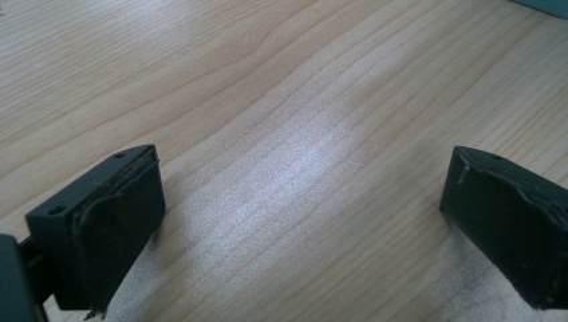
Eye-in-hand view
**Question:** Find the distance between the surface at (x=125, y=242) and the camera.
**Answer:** 7.1 centimetres

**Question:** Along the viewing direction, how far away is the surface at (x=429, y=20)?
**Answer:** 13.3 centimetres

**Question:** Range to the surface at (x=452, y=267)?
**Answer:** 9.1 centimetres

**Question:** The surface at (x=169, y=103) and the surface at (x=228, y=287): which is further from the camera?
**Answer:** the surface at (x=169, y=103)

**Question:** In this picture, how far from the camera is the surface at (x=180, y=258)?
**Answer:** 9.1 centimetres

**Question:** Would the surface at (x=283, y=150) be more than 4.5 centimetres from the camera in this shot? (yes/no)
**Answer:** yes

